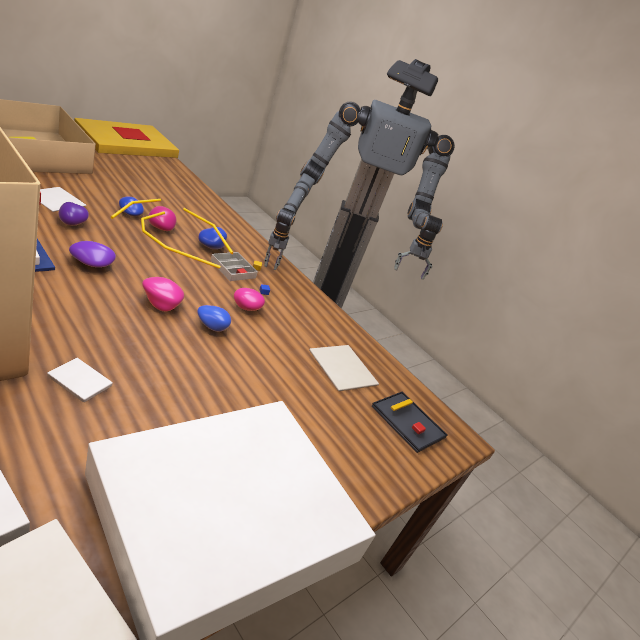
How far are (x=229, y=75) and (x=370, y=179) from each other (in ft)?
6.88

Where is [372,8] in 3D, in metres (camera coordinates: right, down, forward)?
(0.353, -2.094, 3.513)

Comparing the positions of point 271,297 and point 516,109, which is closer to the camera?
point 271,297

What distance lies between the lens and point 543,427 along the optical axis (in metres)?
3.07

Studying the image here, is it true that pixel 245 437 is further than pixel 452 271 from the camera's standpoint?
No

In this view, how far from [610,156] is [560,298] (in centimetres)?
76.1

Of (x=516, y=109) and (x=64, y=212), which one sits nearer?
(x=64, y=212)

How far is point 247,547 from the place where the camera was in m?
1.08

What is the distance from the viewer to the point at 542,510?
106.55 inches

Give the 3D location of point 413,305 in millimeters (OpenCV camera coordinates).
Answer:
(651, -101, 3637)

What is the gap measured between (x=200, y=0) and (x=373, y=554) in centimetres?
359.4

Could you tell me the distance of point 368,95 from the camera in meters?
3.65

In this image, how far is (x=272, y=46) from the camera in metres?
4.10

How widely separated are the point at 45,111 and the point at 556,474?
337.8 centimetres

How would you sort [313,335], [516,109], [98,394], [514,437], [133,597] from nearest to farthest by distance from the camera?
[133,597] → [98,394] → [313,335] → [516,109] → [514,437]

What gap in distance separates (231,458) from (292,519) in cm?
20.7

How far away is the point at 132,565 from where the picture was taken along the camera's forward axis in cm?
98.0

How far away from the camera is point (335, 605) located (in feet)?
6.37

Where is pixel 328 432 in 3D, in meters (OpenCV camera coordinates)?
(0.026, 0.343, 1.594)

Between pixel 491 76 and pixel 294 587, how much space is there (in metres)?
2.90

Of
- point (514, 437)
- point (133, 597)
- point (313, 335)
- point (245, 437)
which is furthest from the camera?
point (514, 437)

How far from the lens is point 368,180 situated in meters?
2.58

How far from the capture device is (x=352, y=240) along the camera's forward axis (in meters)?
2.74
